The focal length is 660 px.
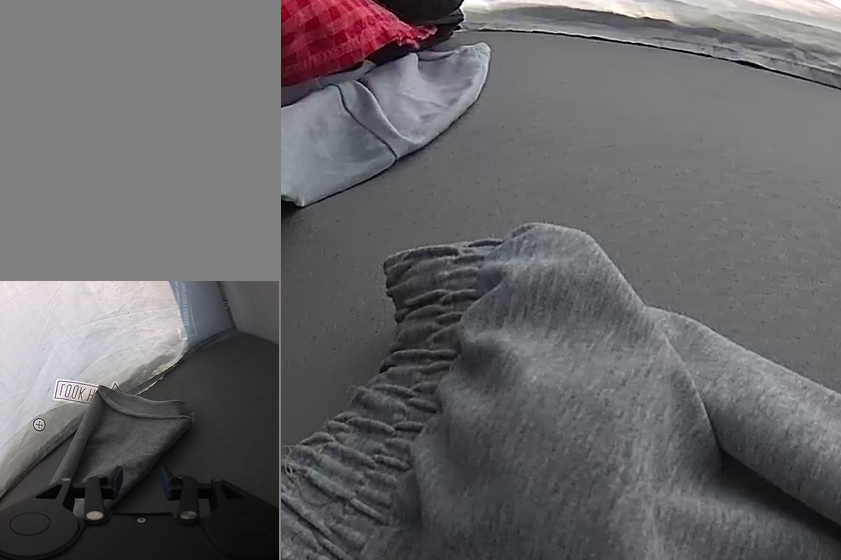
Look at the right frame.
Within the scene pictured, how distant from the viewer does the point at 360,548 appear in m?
0.149

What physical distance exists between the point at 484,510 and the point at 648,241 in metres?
0.154

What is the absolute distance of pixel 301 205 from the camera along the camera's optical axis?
0.323 m

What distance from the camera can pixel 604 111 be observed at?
15.03 inches

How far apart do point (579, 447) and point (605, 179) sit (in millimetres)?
194

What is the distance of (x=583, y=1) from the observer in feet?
1.742

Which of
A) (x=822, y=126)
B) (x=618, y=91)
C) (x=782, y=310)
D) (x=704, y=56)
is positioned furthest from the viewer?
(x=704, y=56)

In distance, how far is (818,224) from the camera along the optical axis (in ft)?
0.884

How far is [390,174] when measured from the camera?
0.344m

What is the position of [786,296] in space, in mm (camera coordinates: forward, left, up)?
(233, -83, -4)

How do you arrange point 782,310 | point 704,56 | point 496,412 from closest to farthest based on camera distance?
1. point 496,412
2. point 782,310
3. point 704,56

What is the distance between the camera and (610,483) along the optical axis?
0.131 m

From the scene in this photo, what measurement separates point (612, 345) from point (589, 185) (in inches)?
6.35

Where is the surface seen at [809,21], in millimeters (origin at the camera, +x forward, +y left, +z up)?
(427, -173, 196)

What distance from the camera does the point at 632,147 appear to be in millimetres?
339

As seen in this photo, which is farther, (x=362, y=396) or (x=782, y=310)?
(x=782, y=310)

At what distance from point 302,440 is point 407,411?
0.174 ft

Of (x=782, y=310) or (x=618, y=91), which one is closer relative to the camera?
(x=782, y=310)

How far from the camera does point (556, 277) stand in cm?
17.0

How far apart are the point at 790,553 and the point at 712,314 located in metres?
0.109

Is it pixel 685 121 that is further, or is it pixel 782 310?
pixel 685 121

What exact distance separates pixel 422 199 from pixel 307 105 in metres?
0.083

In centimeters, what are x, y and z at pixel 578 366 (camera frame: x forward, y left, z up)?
(15.4, -0.4, -2.0)
